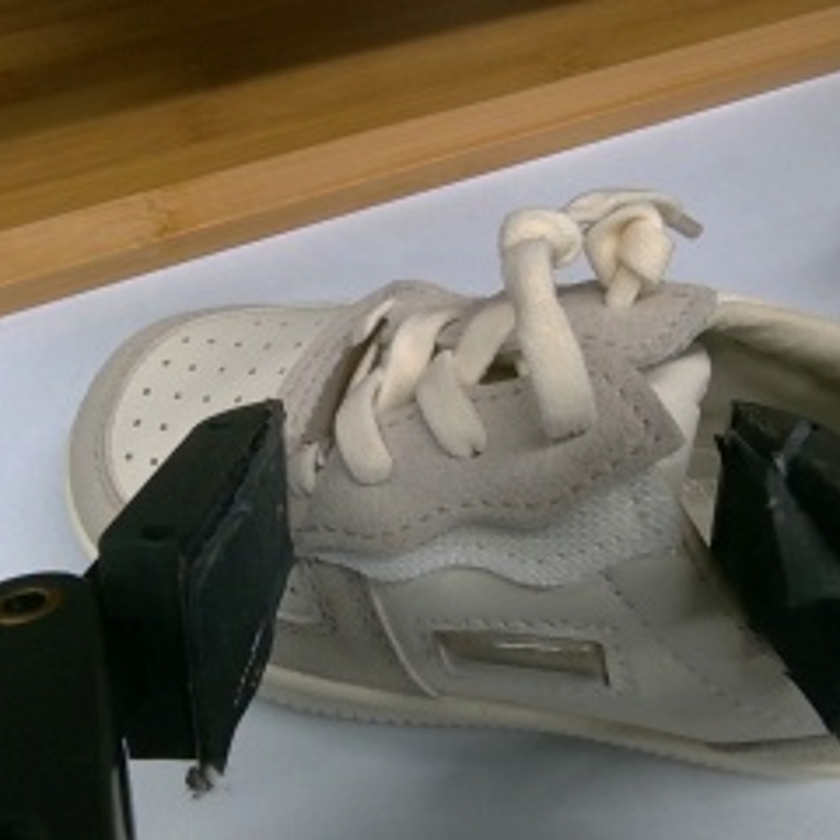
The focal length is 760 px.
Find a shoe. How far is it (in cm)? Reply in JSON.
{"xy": [505, 603], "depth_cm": 9.7}
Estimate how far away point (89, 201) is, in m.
0.21
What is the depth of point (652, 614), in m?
0.09
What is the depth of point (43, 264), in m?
0.19
